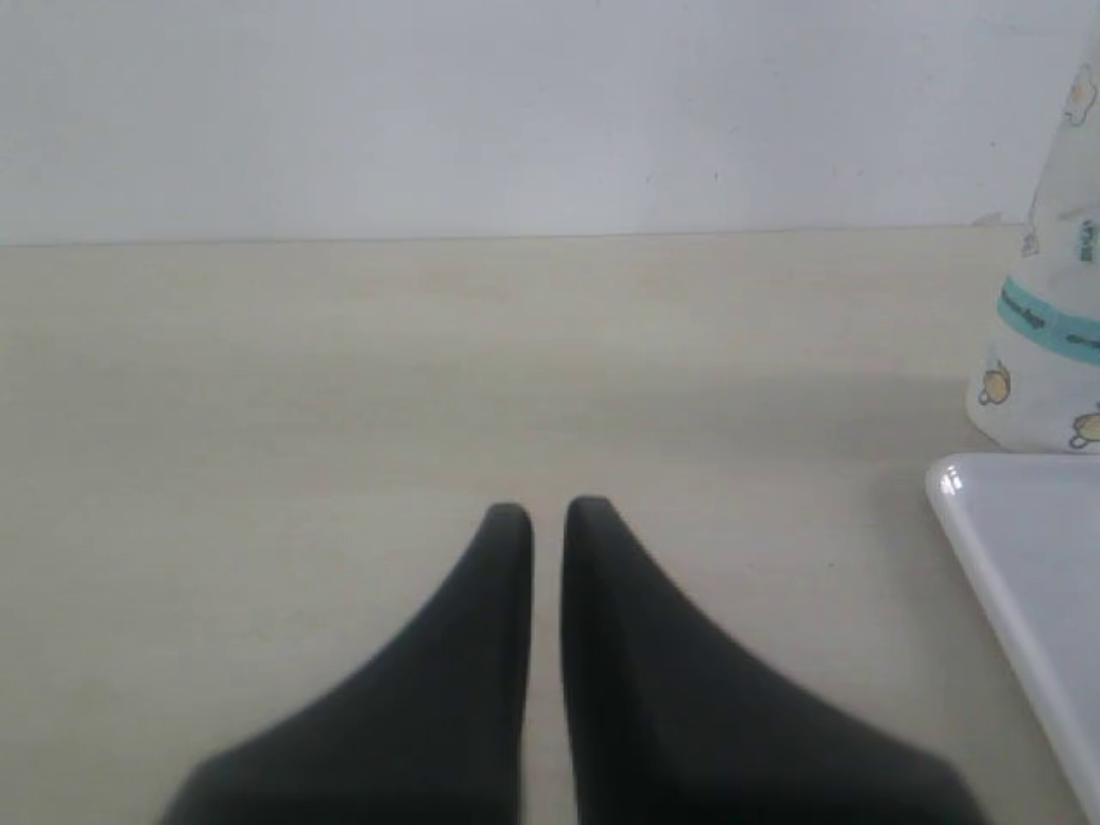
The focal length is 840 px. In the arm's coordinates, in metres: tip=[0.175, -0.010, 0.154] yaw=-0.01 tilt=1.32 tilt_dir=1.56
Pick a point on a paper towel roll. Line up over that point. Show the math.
Paper towel roll: pixel (1051, 327)
Spot straight below the gripper: below the picture
Error right in the picture: about 0.233 m
Error up in the picture: about 0.261 m
Picture right, in the arm's axes = (cos(yaw), sin(yaw)) = (cos(-0.01), sin(-0.01)) = (1.000, -0.010)
Picture up, in the arm's axes = (-sin(yaw), cos(yaw)) = (0.010, 1.000)
Move = error right * picture right + error up * picture up = 0.233 * (1.000, -0.010) + 0.261 * (0.010, 1.000) = (0.236, 0.259) m
Goal = tip + move = (0.175, -0.010) + (0.236, 0.259) = (0.411, 0.249) m
Length of the move = sqrt(0.236^2 + 0.259^2) = 0.350 m
Lined up to begin with (within 0.02 m)? 0.350 >= 0.02, so no
